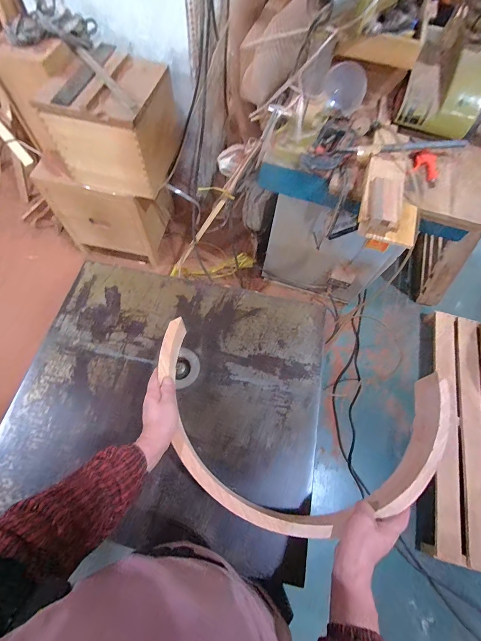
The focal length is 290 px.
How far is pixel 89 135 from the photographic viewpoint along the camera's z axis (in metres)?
1.005

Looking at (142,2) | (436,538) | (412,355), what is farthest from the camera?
(412,355)

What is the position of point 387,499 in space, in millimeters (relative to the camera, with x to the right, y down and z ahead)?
(261, 317, 519)

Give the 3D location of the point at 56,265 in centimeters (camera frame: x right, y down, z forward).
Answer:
(-108.0, -32.5, 171.7)

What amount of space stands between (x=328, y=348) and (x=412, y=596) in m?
1.091

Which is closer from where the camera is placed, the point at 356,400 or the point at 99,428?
the point at 99,428

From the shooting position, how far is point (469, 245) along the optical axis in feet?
4.169

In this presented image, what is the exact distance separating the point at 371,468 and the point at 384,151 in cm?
127.5

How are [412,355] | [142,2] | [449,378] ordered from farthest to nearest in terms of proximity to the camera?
1. [412,355]
2. [449,378]
3. [142,2]

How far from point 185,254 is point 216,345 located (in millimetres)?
771

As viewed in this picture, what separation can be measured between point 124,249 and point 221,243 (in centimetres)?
54.0

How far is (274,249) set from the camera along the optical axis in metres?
1.416

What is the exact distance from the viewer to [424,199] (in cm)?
83.9

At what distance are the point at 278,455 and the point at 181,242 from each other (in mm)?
1383

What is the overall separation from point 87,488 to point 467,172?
121.1cm

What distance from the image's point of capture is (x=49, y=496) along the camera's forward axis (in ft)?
1.209

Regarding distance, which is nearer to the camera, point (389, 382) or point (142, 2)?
point (142, 2)

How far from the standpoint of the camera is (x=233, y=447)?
1.988ft

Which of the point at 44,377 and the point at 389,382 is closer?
the point at 44,377

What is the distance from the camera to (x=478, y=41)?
0.811 m

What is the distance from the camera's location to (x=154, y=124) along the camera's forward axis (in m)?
1.028

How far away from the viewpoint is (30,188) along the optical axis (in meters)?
1.788

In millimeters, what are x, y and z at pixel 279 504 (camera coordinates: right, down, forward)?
(75, 355, 565)
